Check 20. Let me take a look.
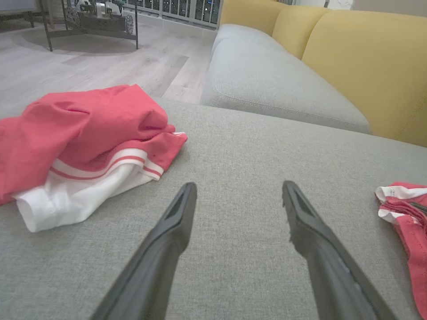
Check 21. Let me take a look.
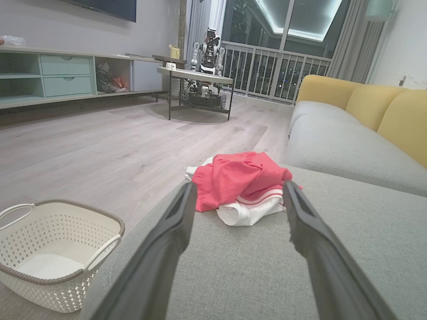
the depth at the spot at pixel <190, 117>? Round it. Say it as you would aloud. Two hundred twenty-eight centimetres
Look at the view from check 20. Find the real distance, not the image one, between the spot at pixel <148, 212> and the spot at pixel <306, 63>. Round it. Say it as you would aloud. One hundred thirty-four centimetres
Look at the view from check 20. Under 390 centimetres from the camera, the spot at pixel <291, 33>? Yes
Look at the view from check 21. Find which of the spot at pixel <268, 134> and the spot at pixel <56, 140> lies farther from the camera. The spot at pixel <268, 134>
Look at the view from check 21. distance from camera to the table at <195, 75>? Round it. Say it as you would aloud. One hundred ninety-five centimetres
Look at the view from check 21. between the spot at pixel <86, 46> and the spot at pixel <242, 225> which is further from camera The spot at pixel <86, 46>
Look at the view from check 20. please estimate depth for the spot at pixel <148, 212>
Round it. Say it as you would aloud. Twenty-one centimetres
